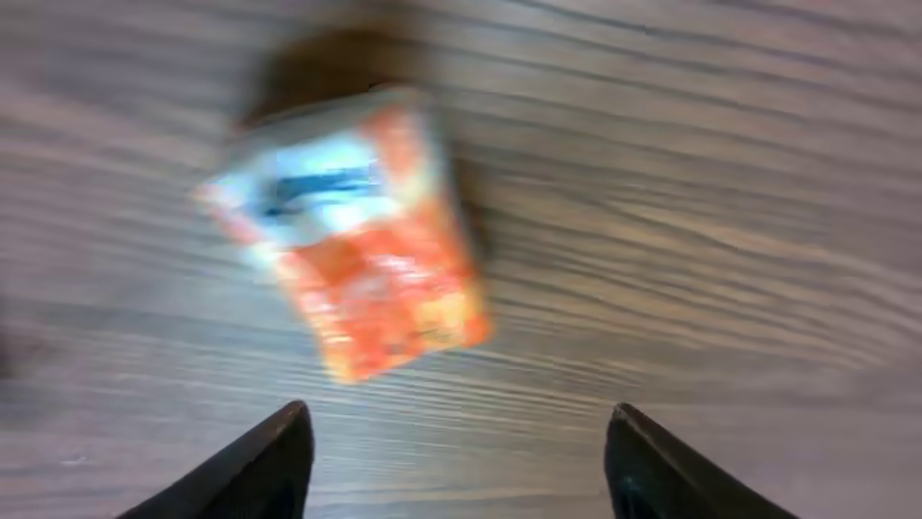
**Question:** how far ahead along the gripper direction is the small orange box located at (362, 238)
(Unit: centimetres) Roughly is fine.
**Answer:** 3

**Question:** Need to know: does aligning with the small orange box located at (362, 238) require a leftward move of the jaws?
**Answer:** Yep.

